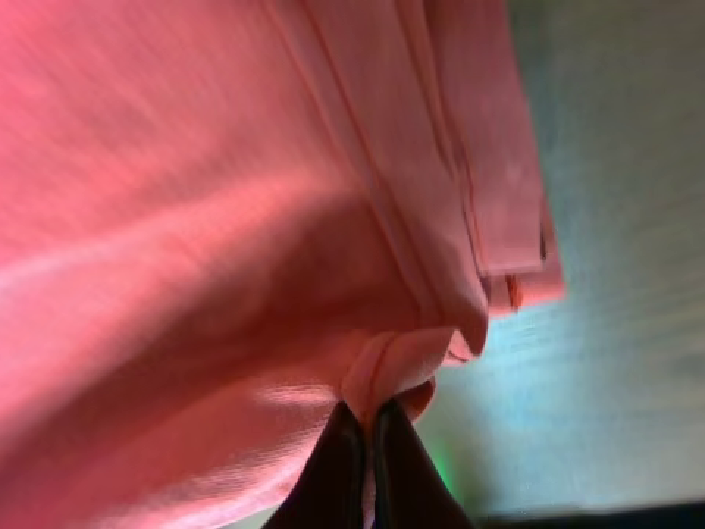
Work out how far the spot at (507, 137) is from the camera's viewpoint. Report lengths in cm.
10.5 cm
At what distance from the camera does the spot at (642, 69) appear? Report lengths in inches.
3.8 in
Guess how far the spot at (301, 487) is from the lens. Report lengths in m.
0.064 m
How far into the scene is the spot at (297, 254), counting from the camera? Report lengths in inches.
5.0 in
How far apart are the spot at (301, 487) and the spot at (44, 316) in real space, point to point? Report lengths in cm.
11.6 cm
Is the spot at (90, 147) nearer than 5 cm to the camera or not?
No
